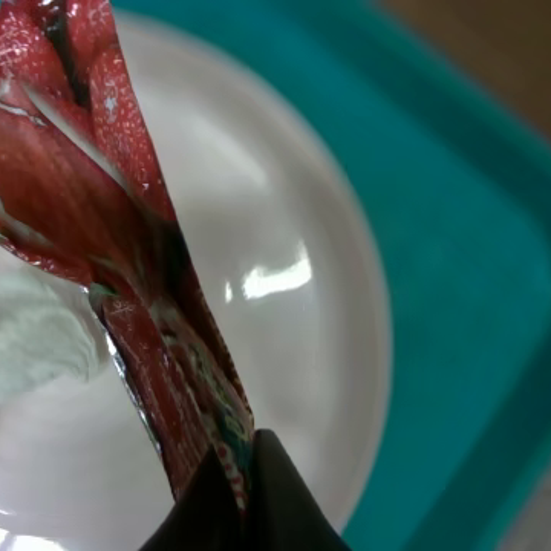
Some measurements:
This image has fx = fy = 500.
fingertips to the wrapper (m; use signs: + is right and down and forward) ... [-0.047, -0.058, 0.028]
